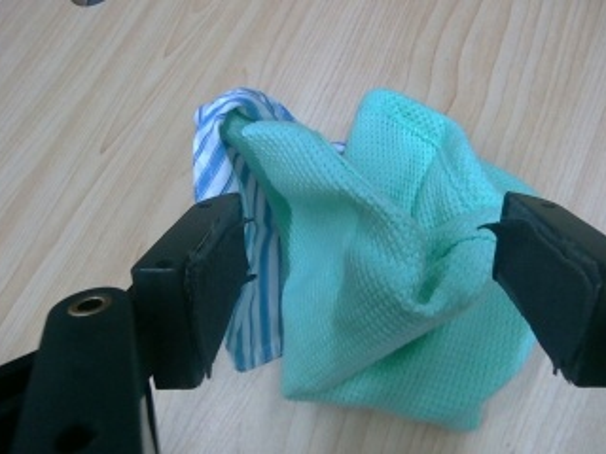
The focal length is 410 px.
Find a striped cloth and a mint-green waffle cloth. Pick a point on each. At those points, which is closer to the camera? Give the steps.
Striped cloth: at (254, 307), depth ≈ 16.5 cm
Mint-green waffle cloth: at (408, 335), depth ≈ 12.3 cm
Depths: 12.3 < 16.5
Closer to the camera: mint-green waffle cloth
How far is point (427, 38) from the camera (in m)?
0.230
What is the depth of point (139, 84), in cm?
26.4
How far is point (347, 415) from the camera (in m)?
0.174
